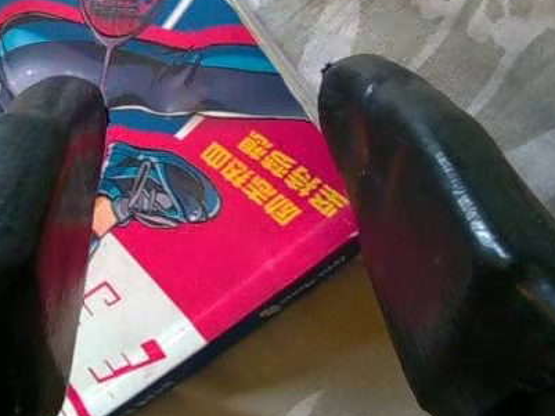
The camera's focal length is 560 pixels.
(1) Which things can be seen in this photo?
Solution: Two black gripper fingers, an illustrated book, patterned fabric
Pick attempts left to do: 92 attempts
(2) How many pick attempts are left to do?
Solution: There are 92 pick attempts left to do.
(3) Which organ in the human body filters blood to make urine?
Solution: The kidney
(4) Can you tell how far pixel column 307, row 116 is from the camera, in millimetres? No need to be exact. Leave out the unit.
Solution: 124
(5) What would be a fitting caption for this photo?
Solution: Gripper reaching for a colourful book
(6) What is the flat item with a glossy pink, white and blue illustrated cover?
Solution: A book
(7) What's the depth of the book @ column 177, row 183 in this frame, in millimetres? No need to be exact. Leave out the unit.
Solution: 136
(8) What's the z-distance of pixel column 238, row 118 from the camera, in millimetres? No need to be exact. Leave out the unit.
Solution: 130
(9) Depth of pixel column 314, row 368 from the viewer, in millimetres? No need to be exact. Leave out the unit.
Solution: 126
